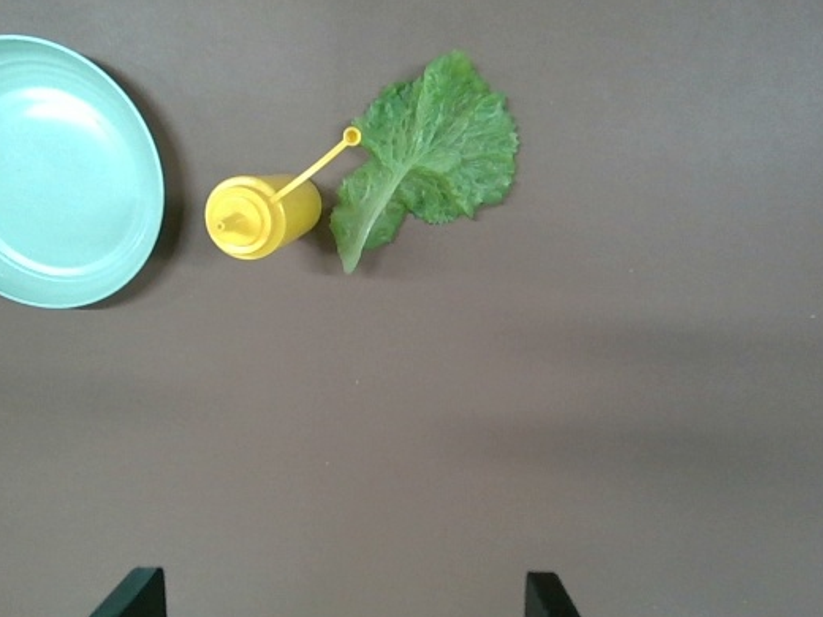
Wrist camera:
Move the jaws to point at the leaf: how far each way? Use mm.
Right: 49 mm, up: 197 mm
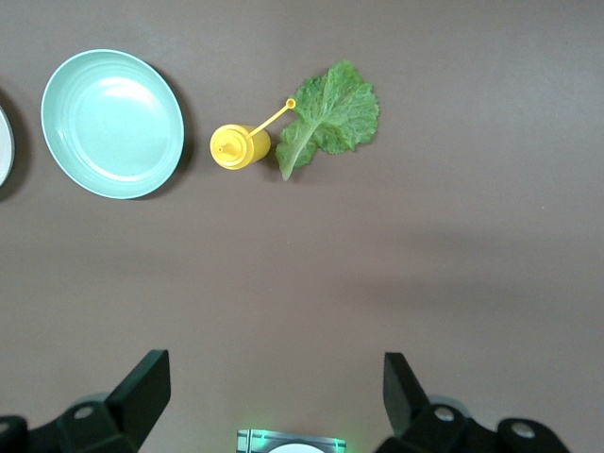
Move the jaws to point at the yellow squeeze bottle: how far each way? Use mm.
Left: 55 mm, up: 119 mm
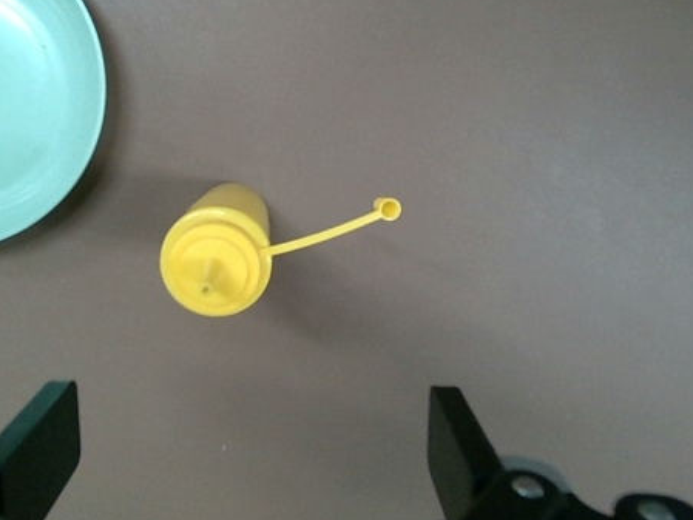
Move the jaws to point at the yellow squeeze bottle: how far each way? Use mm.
Left: 21 mm, up: 22 mm
